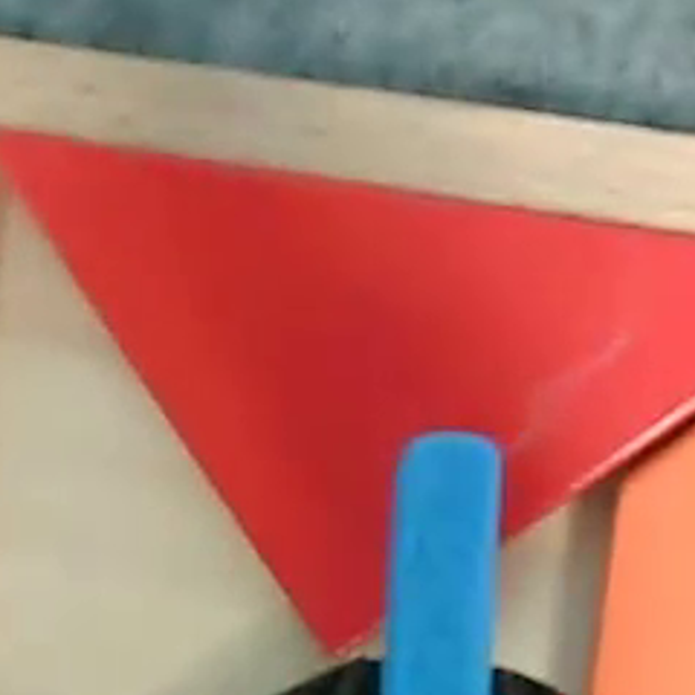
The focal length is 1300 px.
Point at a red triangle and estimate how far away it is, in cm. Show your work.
Location: (308, 322)
Edges: (367, 632), (434, 197)
Size in pixels = √((434 − 367)² + (632 − 197)²) = 440 px
Actual size ≈ 4.6 cm
Depth = focal length × actual size ÷ size in pixels = 1300 × 4.6 ÷ 440 = 13.6 cm
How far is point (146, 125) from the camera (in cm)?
13.9
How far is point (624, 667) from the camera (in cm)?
13.3
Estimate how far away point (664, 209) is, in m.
0.131
